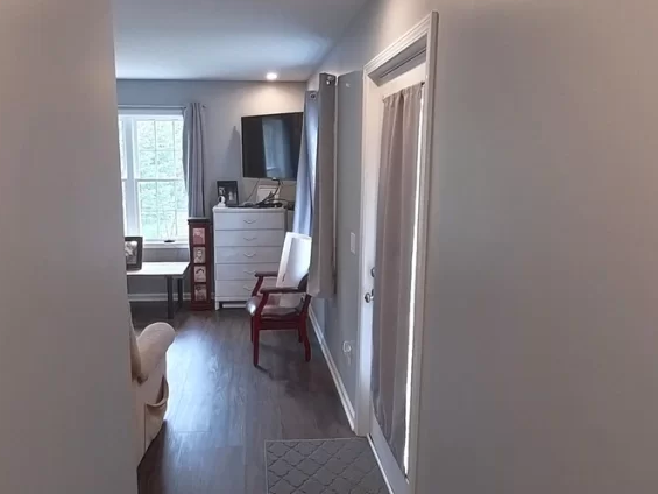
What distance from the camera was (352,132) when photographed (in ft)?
10.5

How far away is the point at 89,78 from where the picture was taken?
1.45 metres

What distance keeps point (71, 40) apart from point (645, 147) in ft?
4.18

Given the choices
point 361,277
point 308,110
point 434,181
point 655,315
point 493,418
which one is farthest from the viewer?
point 308,110

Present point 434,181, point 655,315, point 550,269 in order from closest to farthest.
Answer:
point 655,315 < point 550,269 < point 434,181

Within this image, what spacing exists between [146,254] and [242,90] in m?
2.07

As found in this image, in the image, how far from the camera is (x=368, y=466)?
2814 mm

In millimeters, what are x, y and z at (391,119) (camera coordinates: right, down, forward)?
(274, -581, 2445)

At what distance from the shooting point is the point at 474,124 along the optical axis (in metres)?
1.51

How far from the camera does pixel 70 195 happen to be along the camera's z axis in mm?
1296

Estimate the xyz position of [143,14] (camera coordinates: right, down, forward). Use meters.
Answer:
(-1.06, -1.32, 2.94)

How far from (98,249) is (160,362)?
166 cm

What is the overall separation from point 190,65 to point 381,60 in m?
2.80

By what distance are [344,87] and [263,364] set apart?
2136mm

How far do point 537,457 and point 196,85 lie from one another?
5.27 m

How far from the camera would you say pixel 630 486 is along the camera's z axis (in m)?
0.92

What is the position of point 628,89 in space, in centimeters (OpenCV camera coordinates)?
(49, -26, 91)

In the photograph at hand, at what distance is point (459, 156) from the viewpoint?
63.2 inches

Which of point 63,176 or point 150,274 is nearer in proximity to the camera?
point 63,176

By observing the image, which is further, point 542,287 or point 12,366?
point 542,287

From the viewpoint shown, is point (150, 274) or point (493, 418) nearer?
point (493, 418)

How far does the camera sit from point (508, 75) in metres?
1.32

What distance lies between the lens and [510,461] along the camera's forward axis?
1314mm
